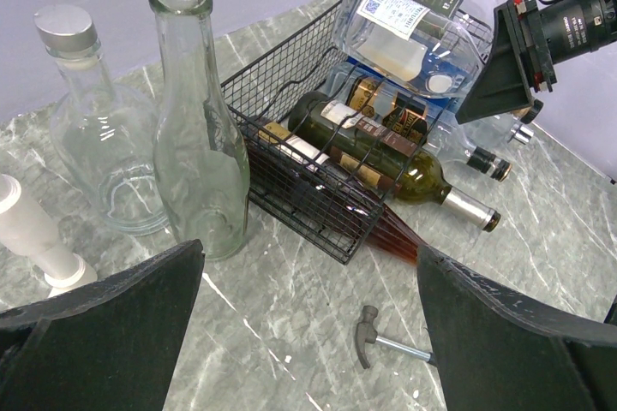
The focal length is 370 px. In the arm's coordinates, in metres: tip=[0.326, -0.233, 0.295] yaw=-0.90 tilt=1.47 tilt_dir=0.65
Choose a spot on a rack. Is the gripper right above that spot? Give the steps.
Rack: pixel (318, 201)
Where the gripper would land: (267, 370)
Gap right in the image ≈ 0.039 m
Gap up in the image ≈ 0.172 m
Image right, in the arm's axes = (cos(yaw), sin(yaw)) = (cos(-0.90), sin(-0.90)) = (0.622, -0.783)
Image up, in the arm's axes = (-sin(yaw), cos(yaw)) = (0.783, 0.622)
Move = gap right × image right + gap up × image up = 0.039 × (0.622, -0.783) + 0.172 × (0.783, 0.622) = (0.159, 0.076) m
New position = tip + move = (0.326, -0.233) + (0.159, 0.076) = (0.485, -0.157) m
Length of the move = √(0.159² + 0.076²) = 0.176 m
Lined up (within 0.02 m)? 0.176 ≥ 0.02, so no
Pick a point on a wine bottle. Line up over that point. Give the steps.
Wine bottle: pixel (338, 130)
Where the gripper would land: (267, 370)
Gap right in the image ≈ 0.060 m
Gap up in the image ≈ 0.267 m
Image right, in the arm's axes = (cos(yaw), sin(yaw)) = (cos(-0.90), sin(-0.90)) = (0.622, -0.783)
Image up, in the arm's axes = (-sin(yaw), cos(yaw)) = (0.783, 0.622)
Move = gap right × image right + gap up × image up = 0.060 × (0.622, -0.783) + 0.267 × (0.783, 0.622) = (0.246, 0.119) m
New position = tip + move = (0.326, -0.233) + (0.246, 0.119) = (0.572, -0.114) m
Length of the move = √(0.246² + 0.119²) = 0.273 m
Lined up already (within 0.02 m)? 0.273 ≥ 0.02, so no
